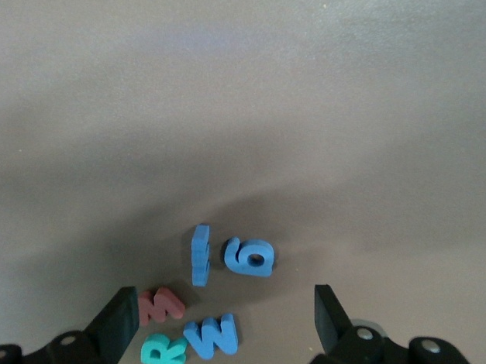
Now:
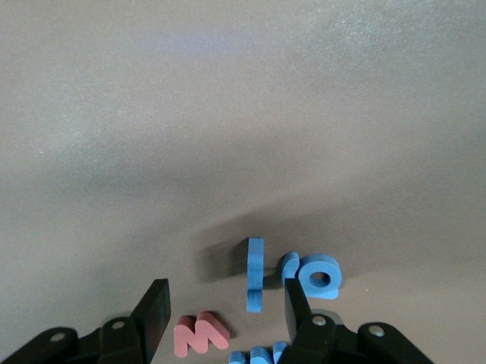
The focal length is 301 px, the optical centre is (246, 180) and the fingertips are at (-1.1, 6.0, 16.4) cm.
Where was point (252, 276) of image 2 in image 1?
[196, 256]
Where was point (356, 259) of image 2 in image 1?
[291, 244]
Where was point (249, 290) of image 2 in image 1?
[194, 268]
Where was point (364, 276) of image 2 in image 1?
[295, 257]
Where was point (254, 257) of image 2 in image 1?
[199, 241]
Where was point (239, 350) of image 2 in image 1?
[192, 319]
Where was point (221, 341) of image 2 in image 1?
[176, 312]
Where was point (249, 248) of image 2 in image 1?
[194, 234]
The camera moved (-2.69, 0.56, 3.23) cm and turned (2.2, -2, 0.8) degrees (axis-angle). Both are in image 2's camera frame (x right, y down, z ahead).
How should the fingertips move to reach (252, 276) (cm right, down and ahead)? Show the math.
In image 1: (196, 256)
Lens distortion: small
Without the rotation = (196, 256) rotated by (-2.2, 2, -0.8) degrees = (207, 269)
Shift in x = 207 − 252 = -45 px
Pixels from centre = 207 − 246 = -39 px
Depth = (focal length × move right − pixels from centre × move ahead) / shift = (301 × (-2.69) − (-39) × 3.23) / (-45) = (-809.69 − (-125.97)) / (-45) = -683.72 / (-45) = 15.2 cm
Right of the camera = (x − centre x) × depth / focal length = (252 − 246) × 15.2 / 301 = 0.3 cm
Down from the camera = (y − centre y) × depth / focal length = (276 − 180) × 15.2 / 301 = 4.8 cm
Offset = (right, down, depth) − fingertips = (0.3, 4.8, 15.2) − (-1.1, 6.0, 16.4) = (1.4, -1.2, -1.2) cm
Between the fingers? maybe
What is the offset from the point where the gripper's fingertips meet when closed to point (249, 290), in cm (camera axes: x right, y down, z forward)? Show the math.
In image 1: (194, 268)
Lens distortion: small
Without the rotation = (194, 268) rotated by (-2.2, 2, -0.8) degrees = (206, 281)
Shift in x = 206 − 249 = -43 px
Pixels from centre = 206 − 246 = -40 px
Depth = (focal length × move right − pixels from centre × move ahead) / shift = (301 × (-2.69) − (-40) × 3.23) / (-43) = (-809.69 − (-129.2)) / (-43) = -680.49 / (-43) = 15.8 cm
Right of the camera = (x − centre x) × depth / focal length = (249 − 246) × 15.8 / 301 = 0.2 cm
Down from the camera = (y − centre y) × depth / focal length = (290 − 180) × 15.8 / 301 = 5.8 cm
Offset = (right, down, depth) − fingertips = (0.2, 5.8, 15.8) − (-1.1, 6.0, 16.4) = (1.3, -0.2, -0.6) cm
Between the fingers? yes
